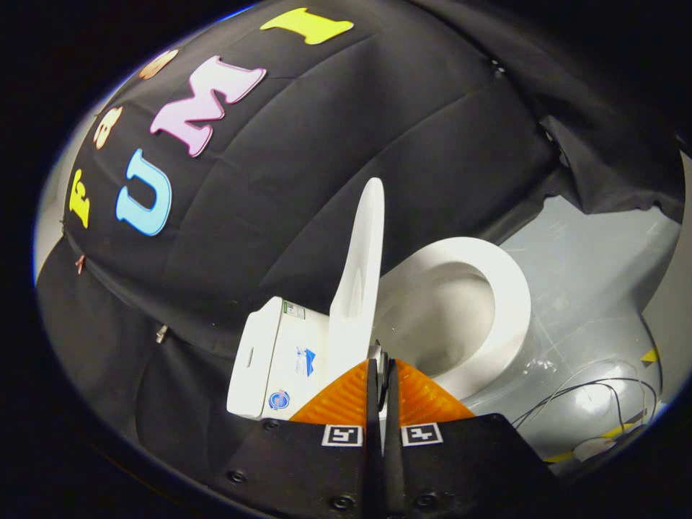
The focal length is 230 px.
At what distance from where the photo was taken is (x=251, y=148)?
1.842 feet

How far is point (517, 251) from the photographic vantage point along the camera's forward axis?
885 millimetres

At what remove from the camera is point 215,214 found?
0.677m

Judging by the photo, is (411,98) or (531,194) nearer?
(411,98)

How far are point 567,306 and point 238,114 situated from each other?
1.301 metres

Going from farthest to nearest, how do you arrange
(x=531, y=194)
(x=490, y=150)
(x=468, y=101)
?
(x=531, y=194) > (x=490, y=150) > (x=468, y=101)

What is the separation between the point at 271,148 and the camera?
1.866 feet

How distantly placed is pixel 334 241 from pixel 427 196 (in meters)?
0.362

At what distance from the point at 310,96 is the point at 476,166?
61.4cm

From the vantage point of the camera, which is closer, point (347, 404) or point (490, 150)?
point (347, 404)

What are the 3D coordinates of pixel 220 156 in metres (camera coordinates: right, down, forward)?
(-0.397, -0.353, 0.563)

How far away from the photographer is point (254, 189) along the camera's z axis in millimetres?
645

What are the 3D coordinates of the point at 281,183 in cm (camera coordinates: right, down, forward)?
(-19.9, -25.8, 64.2)

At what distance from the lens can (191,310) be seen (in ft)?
3.043

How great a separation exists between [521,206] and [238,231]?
4.000 feet

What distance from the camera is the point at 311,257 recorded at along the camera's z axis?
0.819 m

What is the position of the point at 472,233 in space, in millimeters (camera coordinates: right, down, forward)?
(522, -130, 861)

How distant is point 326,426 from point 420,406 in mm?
46

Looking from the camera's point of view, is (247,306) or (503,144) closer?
(503,144)

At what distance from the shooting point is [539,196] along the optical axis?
786 mm

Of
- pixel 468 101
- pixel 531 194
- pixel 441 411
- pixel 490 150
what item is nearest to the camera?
pixel 441 411

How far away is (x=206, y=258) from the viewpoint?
0.773 metres

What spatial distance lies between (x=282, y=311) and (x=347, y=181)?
463 mm
